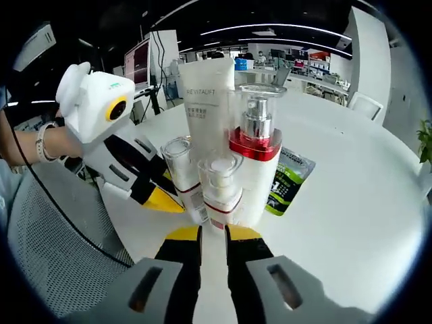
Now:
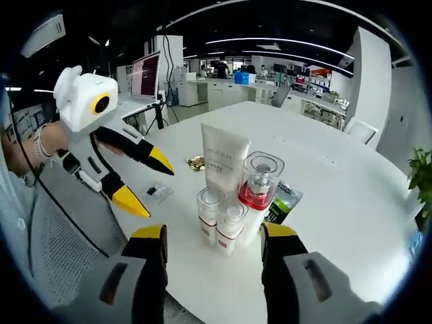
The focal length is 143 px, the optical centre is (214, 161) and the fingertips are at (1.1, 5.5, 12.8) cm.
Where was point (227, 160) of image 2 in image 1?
[210, 96]
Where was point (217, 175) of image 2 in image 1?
[201, 122]
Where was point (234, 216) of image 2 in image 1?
[223, 169]
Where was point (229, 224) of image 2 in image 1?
[220, 186]
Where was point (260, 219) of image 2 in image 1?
[266, 179]
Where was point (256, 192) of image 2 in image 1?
[255, 134]
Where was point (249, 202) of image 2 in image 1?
[246, 150]
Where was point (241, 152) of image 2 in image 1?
[226, 80]
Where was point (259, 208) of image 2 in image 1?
[261, 156]
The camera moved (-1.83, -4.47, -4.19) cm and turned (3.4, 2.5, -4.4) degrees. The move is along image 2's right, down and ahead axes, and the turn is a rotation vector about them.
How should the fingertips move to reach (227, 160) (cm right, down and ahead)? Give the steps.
Match in image 1: (210, 96)
Lens distortion: small
Corrected for the turn = (210, 96) rotated by (-3.4, -2.5, 4.4) degrees = (208, 106)
Disparity in y = 106 - 160 = -54 px
Pixels from centre = 106 - 161 = -55 px
Depth = (focal length * move down - pixels from centre * move ahead) / disparity = (143 * (-4.47) - (-55) * (-4.19)) / (-54) = (-639.21 - 230.45) / (-54) = -869.66 / (-54) = 16.1 cm
Right of the camera = (x - centre x) * depth / focal length = (227 - 214) * 16.1 / 143 = 1.5 cm
Down from the camera = (y - centre y) * depth / focal length = (160 - 161) * 16.1 / 143 = -0.1 cm
From the fingertips = (right, down, depth) - fingertips = (1.5, -0.1, 16.1) - (1.1, 5.5, 12.8) = (0.4, -5.6, 3.3) cm
Is that point where the fingertips would close? no
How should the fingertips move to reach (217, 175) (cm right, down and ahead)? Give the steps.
Match in image 1: (201, 122)
Lens distortion: small
Corrected for the turn = (201, 122) rotated by (-3.4, -2.5, 4.4) degrees = (198, 130)
Disparity in y = 130 - 175 = -45 px
Pixels from centre = 130 - 161 = -31 px
Depth = (focal length * move down - pixels from centre * move ahead) / disparity = (143 * (-4.47) - (-31) * (-4.19)) / (-45) = (-639.21 - 129.89) / (-45) = -769.1 / (-45) = 17.1 cm
Right of the camera = (x - centre x) * depth / focal length = (217 - 214) * 17.1 / 143 = 0.4 cm
Down from the camera = (y - centre y) * depth / focal length = (175 - 161) * 17.1 / 143 = 1.7 cm
From the fingertips = (right, down, depth) - fingertips = (0.4, 1.7, 17.1) - (1.1, 5.5, 12.8) = (-0.7, -3.8, 4.3) cm
Is that point where the fingertips would close? no
